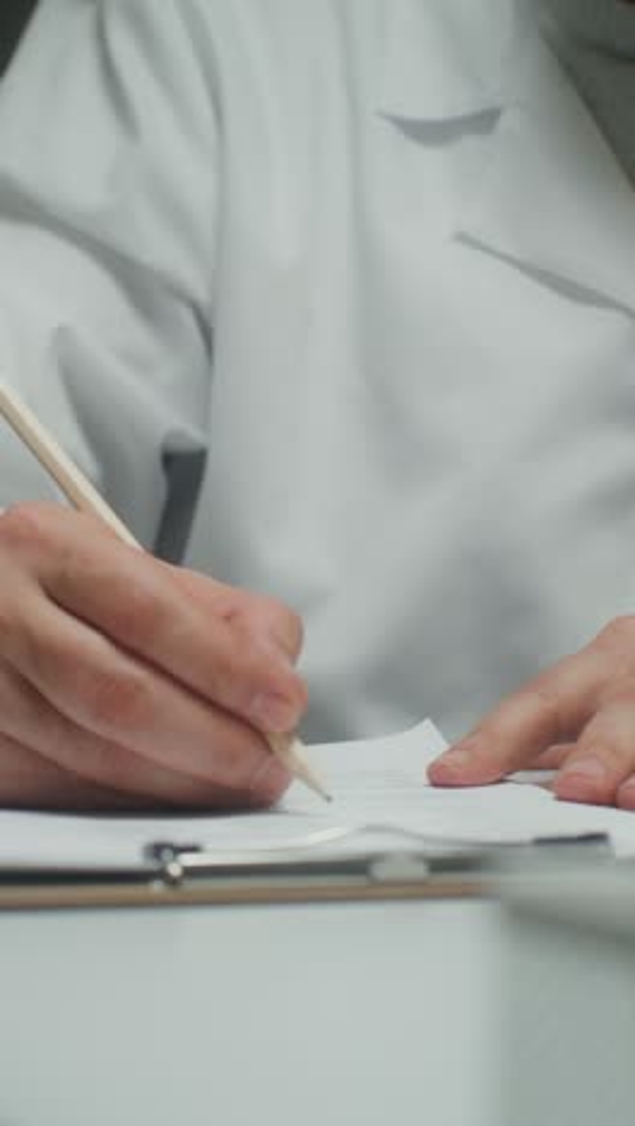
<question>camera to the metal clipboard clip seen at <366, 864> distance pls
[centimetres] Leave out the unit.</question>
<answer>70.2</answer>
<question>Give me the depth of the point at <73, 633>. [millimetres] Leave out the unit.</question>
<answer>835</answer>
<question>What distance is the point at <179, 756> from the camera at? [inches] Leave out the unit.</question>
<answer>32.8</answer>
